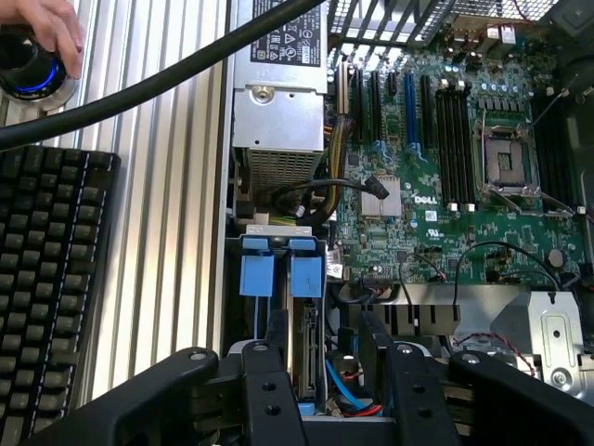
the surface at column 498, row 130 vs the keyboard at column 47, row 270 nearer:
the keyboard at column 47, row 270
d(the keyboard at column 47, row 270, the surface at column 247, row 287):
228 mm
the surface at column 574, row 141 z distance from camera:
445 mm
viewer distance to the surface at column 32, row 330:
333 mm
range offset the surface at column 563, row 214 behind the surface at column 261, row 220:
74 mm
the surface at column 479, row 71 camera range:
451 mm
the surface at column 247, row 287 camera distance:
241 mm
